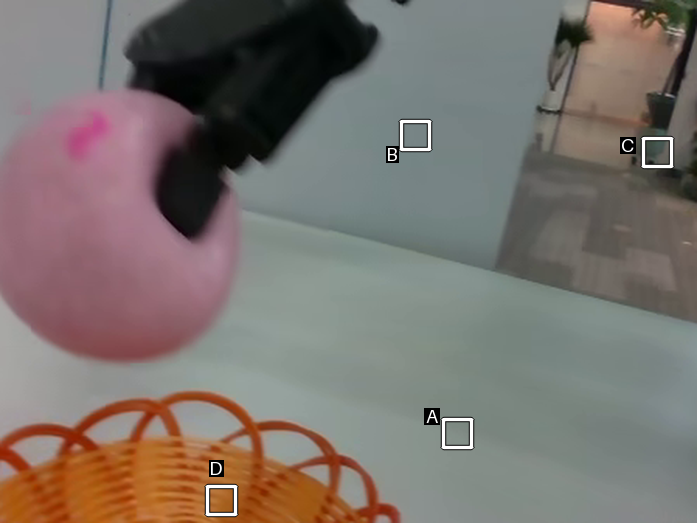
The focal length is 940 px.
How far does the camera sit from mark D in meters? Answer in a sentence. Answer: The distance between the lens and mark D is 0.290 m.
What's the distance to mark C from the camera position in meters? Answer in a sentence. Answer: The camera depth at mark C is 3.353 m.
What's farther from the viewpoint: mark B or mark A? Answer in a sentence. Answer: Of mark B and mark A, the more remote from the camera is mark B.
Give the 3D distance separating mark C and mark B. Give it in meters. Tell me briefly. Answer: Straight-line distance, mark C to mark B: 2.788 m.
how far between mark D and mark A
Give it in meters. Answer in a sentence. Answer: Measured point to point, mark D and mark A are 0.169 m apart.
